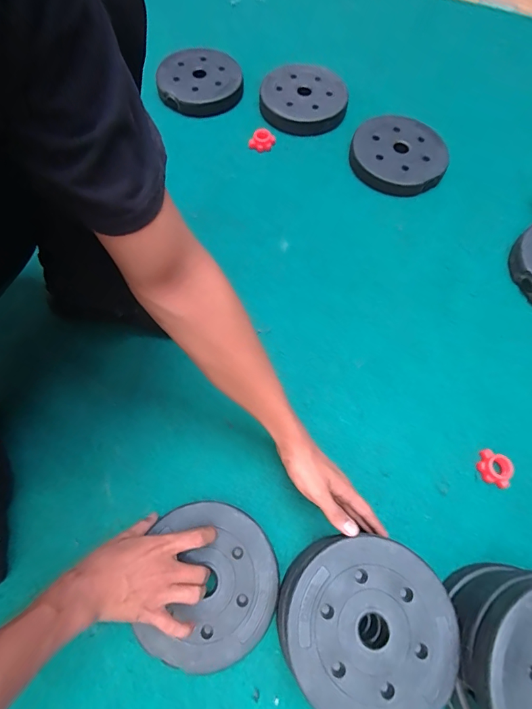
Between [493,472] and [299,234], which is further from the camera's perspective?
[299,234]

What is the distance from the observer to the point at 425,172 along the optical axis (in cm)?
72.1

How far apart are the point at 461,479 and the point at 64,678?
541mm

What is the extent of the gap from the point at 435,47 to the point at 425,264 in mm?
645

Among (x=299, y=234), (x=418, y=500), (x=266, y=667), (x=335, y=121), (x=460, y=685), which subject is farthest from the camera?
(x=335, y=121)

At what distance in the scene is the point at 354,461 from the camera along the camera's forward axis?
54.7 centimetres

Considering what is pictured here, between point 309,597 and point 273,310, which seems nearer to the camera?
point 309,597

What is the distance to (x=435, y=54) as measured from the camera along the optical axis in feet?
3.082

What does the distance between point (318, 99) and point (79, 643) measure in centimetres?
94.5

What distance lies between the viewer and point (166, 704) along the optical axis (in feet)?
1.438

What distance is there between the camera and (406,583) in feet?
1.370

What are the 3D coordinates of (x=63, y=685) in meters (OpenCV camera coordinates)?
(-0.226, 0.369, 0.441)

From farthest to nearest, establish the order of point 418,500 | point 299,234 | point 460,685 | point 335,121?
point 335,121, point 299,234, point 418,500, point 460,685

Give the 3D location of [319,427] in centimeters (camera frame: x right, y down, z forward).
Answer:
(7.7, 10.4, 56.8)

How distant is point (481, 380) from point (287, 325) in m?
0.309

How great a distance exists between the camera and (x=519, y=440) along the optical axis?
57.4 cm

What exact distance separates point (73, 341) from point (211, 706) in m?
0.488

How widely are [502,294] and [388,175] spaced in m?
0.288

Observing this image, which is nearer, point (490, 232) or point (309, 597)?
point (309, 597)

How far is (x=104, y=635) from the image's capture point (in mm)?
460

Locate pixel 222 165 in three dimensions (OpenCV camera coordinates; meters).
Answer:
(-0.083, -0.365, 0.765)

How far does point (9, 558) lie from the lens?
48.8 centimetres

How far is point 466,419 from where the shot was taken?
0.582 meters
